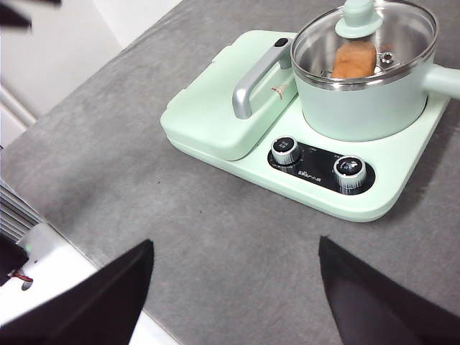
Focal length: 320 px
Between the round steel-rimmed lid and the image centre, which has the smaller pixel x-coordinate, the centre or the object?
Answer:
The centre
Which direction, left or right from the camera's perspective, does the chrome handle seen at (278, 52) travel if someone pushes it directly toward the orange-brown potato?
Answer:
Right
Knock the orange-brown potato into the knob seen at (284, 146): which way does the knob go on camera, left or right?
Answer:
Left
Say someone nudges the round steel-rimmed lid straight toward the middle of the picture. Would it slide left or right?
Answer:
Left
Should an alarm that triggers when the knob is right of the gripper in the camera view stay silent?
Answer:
No
